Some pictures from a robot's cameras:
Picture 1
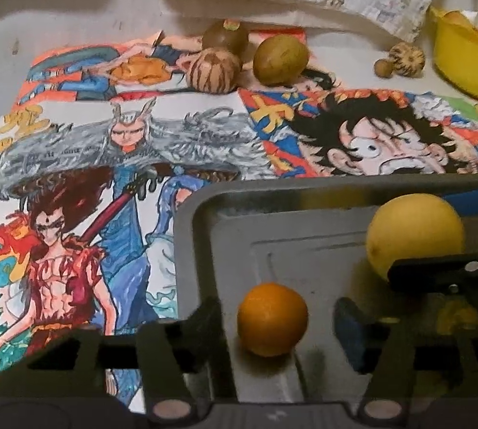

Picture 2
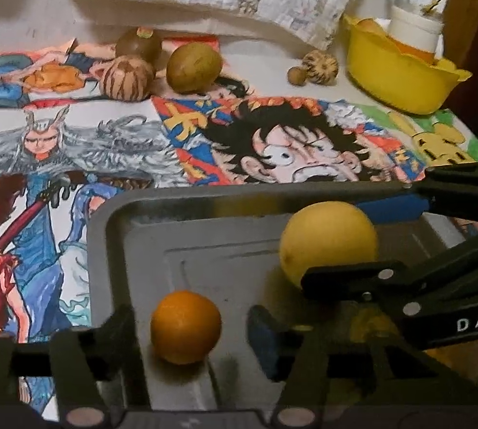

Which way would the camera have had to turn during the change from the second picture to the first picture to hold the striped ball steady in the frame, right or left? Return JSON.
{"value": "right"}
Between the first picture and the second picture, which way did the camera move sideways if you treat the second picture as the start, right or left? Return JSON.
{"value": "left"}
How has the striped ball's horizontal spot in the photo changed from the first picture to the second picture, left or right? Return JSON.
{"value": "left"}
